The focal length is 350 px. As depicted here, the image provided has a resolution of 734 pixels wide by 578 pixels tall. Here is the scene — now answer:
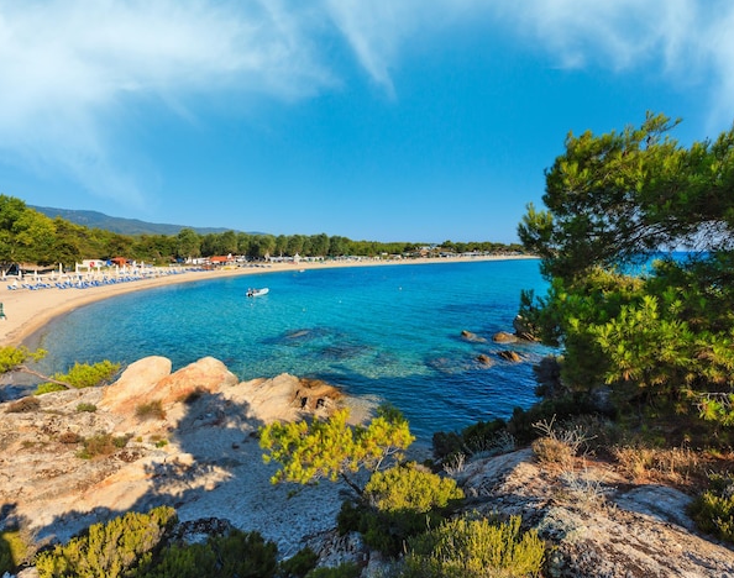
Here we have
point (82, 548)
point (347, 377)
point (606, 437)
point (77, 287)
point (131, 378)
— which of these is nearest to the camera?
point (82, 548)

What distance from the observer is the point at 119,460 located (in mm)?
12675

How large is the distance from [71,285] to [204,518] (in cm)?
6609

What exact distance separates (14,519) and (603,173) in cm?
1939

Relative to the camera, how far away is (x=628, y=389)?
7972 mm

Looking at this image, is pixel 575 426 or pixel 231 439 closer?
pixel 575 426

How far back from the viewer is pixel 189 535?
899 cm

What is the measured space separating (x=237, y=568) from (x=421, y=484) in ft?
13.6

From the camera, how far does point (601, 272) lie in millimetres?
10341

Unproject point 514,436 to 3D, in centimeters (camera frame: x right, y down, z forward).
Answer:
(505, 508, 1197)

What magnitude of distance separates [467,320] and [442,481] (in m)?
37.5

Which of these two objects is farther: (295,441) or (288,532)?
(288,532)

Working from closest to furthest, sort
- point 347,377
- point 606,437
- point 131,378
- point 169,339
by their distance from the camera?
point 606,437
point 131,378
point 347,377
point 169,339

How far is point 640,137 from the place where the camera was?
9.97m

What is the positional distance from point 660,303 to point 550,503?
4.43 metres

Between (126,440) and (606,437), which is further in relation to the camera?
(126,440)

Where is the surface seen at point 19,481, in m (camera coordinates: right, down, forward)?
(-11.07, 6.13, 10.93)

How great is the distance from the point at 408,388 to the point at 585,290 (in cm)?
1483

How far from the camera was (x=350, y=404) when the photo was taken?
2015 cm

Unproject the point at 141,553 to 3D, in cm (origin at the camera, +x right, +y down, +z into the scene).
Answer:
(-454, 535, 693)

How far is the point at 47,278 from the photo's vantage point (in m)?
61.2

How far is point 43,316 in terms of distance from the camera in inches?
1504

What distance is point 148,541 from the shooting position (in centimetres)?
719
